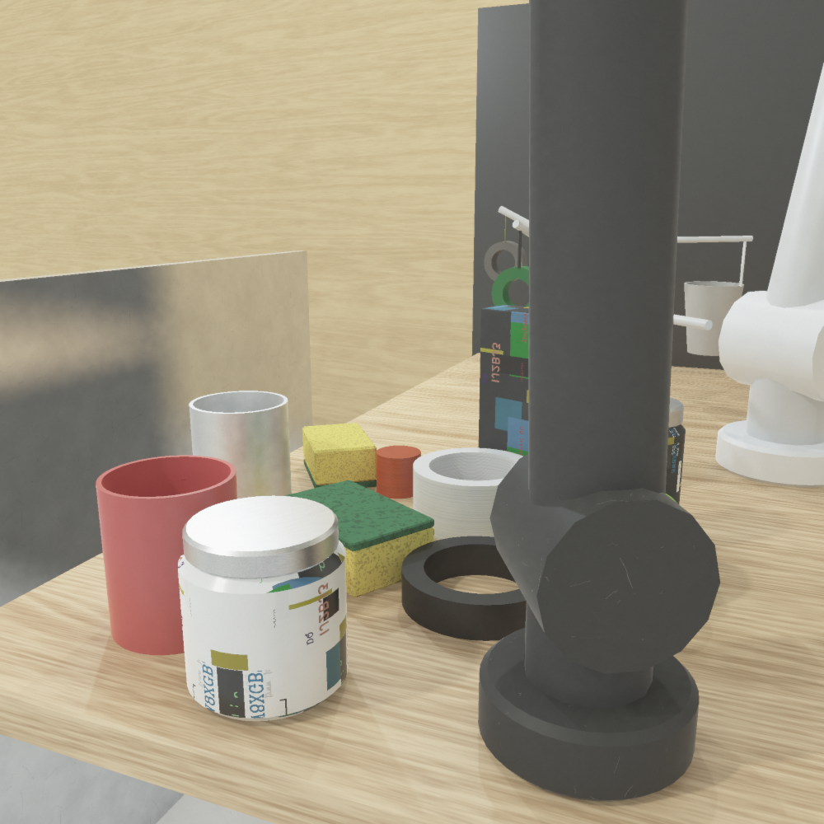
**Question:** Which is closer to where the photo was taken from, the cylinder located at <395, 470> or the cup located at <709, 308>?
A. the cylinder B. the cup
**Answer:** A.

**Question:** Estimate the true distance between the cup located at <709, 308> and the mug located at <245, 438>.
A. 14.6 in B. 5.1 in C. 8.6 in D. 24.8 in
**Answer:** D.

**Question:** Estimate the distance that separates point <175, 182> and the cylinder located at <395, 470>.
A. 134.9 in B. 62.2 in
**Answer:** A.

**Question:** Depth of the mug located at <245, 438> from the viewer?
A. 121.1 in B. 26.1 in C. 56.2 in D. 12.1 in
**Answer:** B.

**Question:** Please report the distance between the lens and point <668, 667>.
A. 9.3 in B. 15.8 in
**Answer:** B.

